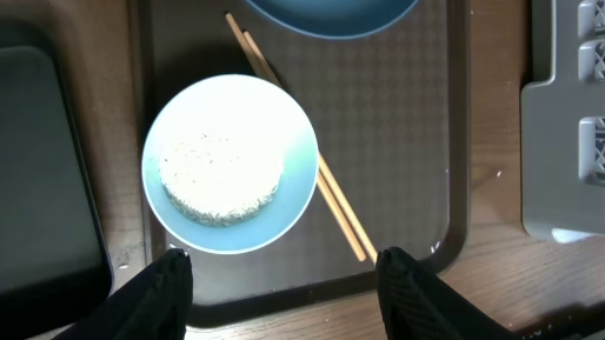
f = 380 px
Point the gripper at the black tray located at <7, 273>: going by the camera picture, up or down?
down
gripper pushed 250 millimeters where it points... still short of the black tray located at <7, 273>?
No
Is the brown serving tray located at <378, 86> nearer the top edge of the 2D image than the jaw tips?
Yes
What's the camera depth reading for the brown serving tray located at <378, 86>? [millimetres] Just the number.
345
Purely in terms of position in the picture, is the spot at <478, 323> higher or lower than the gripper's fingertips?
Lower
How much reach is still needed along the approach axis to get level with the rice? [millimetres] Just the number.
176
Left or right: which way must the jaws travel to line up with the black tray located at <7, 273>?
left
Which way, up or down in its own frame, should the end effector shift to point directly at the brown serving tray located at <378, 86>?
down
